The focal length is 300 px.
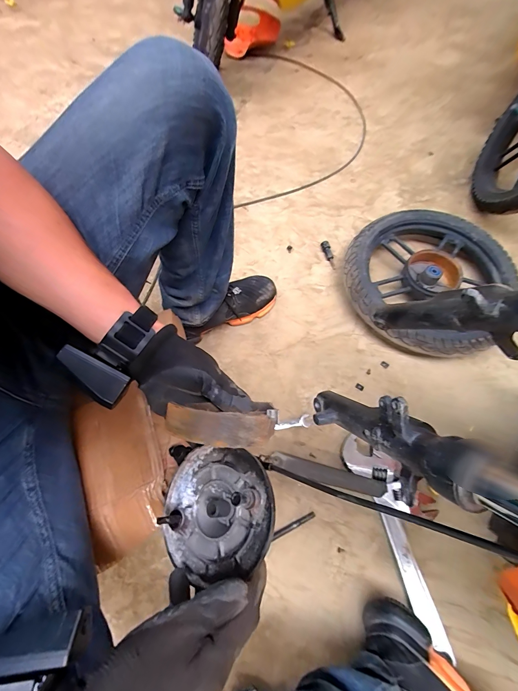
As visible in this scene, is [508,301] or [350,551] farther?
[350,551]

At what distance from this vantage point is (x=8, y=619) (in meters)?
0.231

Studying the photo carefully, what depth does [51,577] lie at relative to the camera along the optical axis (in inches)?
10.34

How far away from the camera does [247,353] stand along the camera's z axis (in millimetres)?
675

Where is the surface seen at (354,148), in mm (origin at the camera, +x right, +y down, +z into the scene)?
(305, -628, 952)

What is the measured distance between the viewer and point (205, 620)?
213 mm

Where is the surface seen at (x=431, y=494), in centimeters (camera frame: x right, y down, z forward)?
(30.3, 26.2, 52.5)

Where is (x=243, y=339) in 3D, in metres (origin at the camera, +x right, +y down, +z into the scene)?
(-0.035, -0.015, 0.690)

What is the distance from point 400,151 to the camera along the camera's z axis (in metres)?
0.949

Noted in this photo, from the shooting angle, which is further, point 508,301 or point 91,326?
point 91,326

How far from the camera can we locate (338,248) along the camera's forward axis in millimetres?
791

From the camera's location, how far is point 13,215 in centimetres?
24.3

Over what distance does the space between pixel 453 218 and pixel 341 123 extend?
56.6 cm

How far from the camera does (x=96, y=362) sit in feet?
0.946

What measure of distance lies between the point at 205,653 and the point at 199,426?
0.152 meters

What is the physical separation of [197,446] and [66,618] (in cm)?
16.5

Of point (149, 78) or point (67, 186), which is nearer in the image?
point (149, 78)

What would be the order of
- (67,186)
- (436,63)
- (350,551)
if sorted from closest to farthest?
(67,186) < (350,551) < (436,63)

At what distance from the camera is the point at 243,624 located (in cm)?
23.1

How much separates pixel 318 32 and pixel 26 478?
6.350 feet

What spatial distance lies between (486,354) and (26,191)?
0.818 meters

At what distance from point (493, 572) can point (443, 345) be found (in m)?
0.392

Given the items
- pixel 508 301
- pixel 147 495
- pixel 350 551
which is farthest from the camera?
pixel 350 551
